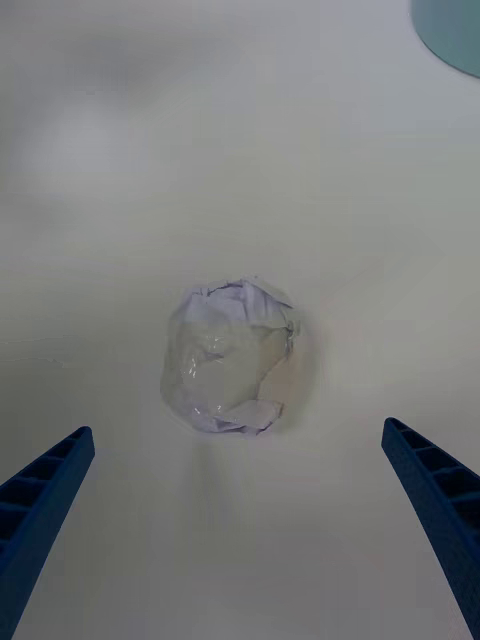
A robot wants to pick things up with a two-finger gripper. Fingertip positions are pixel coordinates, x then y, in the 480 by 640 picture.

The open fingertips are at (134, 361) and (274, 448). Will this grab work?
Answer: No

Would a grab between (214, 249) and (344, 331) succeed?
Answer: No

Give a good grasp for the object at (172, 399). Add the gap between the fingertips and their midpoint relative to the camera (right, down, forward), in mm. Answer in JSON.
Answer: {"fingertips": [[153, 353], [317, 363]], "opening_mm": 84, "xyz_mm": [-1, 18, 199]}

